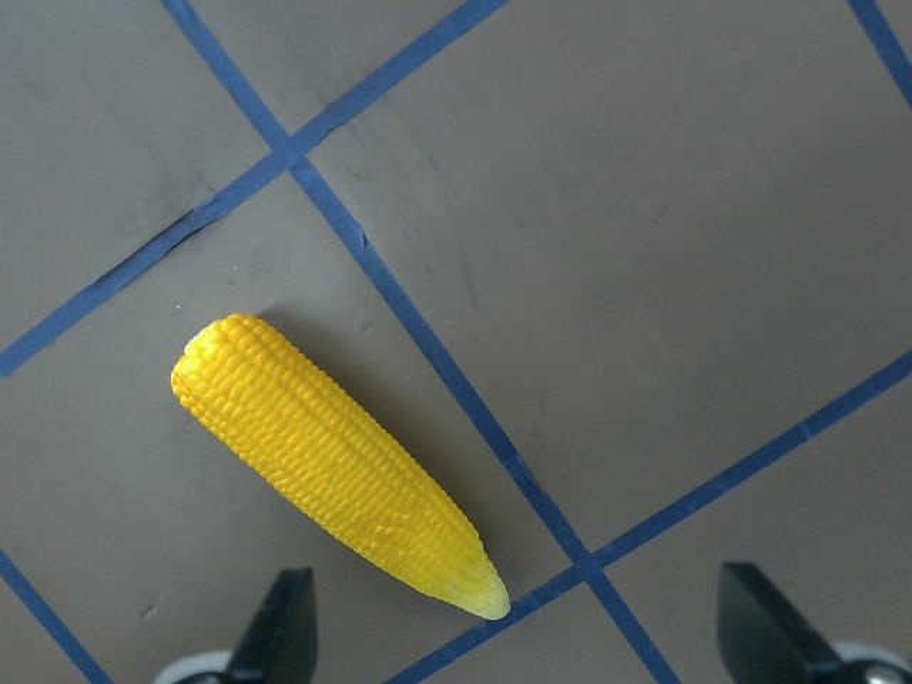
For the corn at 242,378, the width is 0.047 meters.
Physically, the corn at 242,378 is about 0.182 meters in length.
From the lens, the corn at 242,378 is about 0.264 meters away.
